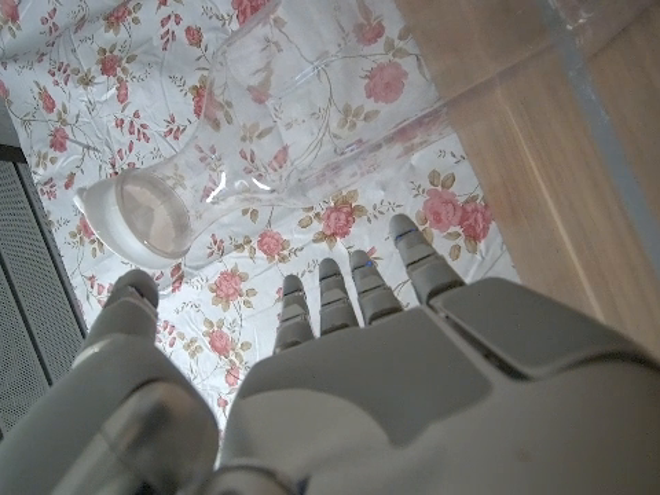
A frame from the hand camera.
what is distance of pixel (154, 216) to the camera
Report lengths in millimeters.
191
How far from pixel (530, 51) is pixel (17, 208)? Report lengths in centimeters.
180.6
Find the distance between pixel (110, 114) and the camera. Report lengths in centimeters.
60.4
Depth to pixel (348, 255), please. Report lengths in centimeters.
52.5
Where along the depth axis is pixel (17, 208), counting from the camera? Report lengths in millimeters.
1188
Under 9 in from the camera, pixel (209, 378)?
no
